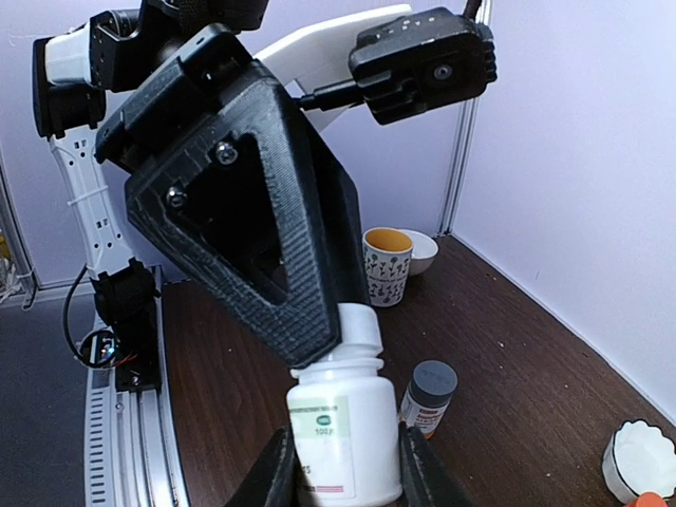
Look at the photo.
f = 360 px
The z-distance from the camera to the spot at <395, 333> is 0.584 m.
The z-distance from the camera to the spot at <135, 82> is 0.180 m.
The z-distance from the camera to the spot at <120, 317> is 0.412 m.
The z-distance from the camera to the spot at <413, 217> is 0.910 m.
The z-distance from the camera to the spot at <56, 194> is 0.506 m.
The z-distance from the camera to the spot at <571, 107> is 0.565 m.
